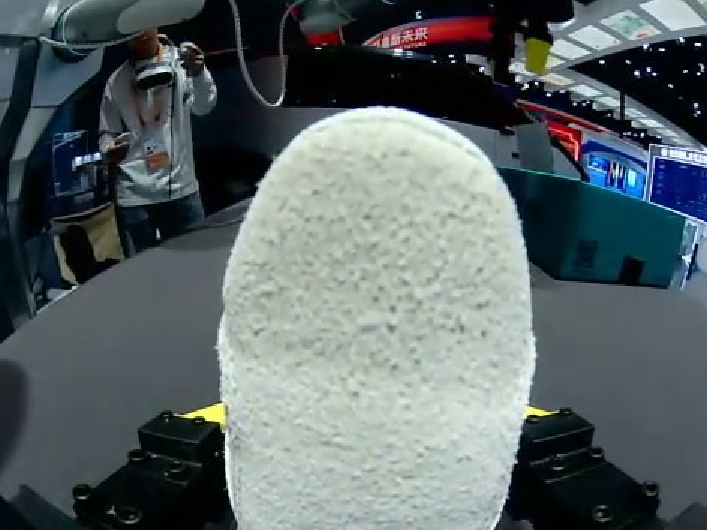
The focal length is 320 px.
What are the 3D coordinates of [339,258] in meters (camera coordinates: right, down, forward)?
(-0.002, -0.001, 0.052)

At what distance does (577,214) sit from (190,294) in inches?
18.68

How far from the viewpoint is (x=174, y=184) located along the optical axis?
1.053 m

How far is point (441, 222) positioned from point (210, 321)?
0.788ft

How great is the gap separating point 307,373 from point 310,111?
2.658 metres

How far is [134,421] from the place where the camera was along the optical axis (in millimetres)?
131

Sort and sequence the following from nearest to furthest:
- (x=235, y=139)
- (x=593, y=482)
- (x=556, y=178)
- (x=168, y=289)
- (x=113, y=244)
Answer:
(x=593, y=482)
(x=168, y=289)
(x=556, y=178)
(x=113, y=244)
(x=235, y=139)

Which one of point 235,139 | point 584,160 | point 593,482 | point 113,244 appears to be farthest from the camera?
point 584,160

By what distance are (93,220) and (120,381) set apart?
186.7 cm

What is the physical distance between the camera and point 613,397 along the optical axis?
15.4cm

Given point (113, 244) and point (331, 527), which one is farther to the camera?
point (113, 244)

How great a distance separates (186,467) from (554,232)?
0.481 m

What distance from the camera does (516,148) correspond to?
93.32 inches

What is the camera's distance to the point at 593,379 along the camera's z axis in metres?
0.176

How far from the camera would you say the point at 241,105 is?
7.669ft

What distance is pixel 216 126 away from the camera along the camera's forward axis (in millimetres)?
2373

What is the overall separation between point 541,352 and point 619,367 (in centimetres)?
7.8

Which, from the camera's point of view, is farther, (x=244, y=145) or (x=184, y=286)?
(x=244, y=145)

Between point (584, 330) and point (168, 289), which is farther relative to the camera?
point (168, 289)

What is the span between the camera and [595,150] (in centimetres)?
520.5

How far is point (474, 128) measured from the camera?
2.342 metres

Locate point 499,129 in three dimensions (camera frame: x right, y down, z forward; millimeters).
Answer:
(1250, -1195, 2369)

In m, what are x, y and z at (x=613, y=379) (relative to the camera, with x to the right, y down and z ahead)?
(0.202, 0.086, 0.173)
